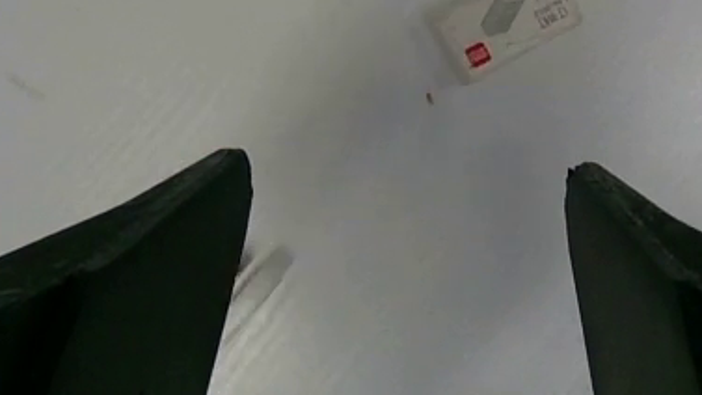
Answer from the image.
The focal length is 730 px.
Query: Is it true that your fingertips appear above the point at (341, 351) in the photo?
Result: Yes.
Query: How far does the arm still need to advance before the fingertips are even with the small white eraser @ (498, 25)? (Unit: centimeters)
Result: That'd be 13.5 cm.
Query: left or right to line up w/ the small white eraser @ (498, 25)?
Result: Pretty sure it's right.
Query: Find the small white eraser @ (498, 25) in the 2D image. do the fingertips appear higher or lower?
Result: In the 2D image, the fingertips appear lower than the small white eraser @ (498, 25).
